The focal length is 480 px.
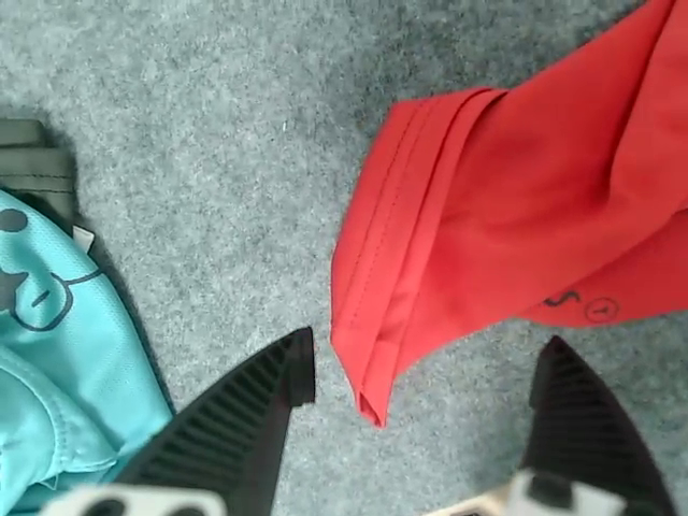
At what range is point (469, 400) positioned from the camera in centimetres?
21.8

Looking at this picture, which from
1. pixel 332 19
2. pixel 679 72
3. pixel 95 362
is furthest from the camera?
pixel 95 362

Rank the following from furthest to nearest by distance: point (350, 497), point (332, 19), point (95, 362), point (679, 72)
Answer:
point (350, 497) > point (95, 362) > point (332, 19) > point (679, 72)

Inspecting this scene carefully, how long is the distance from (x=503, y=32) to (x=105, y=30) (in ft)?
0.52

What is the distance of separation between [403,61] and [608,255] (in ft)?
0.34

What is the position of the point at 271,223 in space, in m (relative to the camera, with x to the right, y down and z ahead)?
(-0.031, -0.016, 0.210)

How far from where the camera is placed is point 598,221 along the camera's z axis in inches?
6.74

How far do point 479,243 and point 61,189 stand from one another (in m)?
0.17

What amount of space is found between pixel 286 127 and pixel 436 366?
12.2 centimetres

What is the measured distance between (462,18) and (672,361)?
0.543 feet

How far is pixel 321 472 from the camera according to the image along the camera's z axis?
0.23 meters

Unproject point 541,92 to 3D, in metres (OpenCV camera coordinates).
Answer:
(0.070, -0.059, 0.172)

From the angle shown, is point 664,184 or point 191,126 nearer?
point 664,184

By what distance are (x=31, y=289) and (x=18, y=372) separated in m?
0.03

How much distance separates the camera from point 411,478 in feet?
0.75

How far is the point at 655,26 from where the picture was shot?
170 mm

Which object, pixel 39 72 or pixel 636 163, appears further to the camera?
pixel 39 72

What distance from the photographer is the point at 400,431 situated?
0.736 ft

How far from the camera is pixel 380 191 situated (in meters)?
0.17

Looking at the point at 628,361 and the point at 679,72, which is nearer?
the point at 679,72

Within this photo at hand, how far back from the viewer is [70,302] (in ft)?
0.69

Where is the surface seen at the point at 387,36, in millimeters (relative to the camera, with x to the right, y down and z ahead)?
(18, -86, 189)

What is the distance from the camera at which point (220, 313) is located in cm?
22.1
